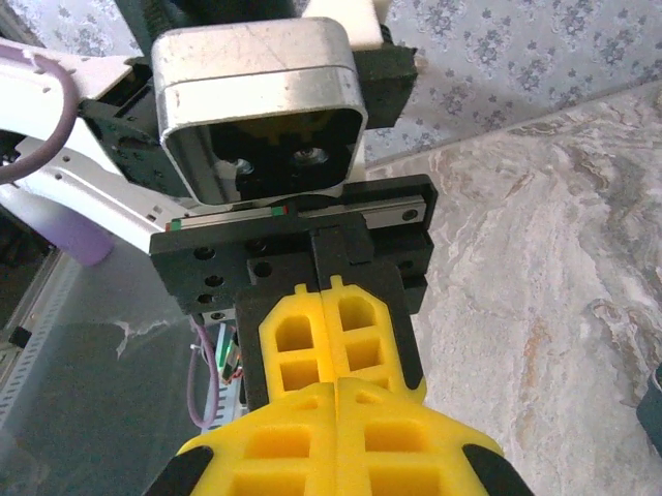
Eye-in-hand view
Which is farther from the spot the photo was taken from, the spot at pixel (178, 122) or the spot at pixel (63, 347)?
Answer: spot at pixel (63, 347)
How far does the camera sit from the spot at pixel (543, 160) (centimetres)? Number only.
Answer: 52.6
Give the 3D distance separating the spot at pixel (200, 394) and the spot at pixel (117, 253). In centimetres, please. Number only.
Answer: 38.7
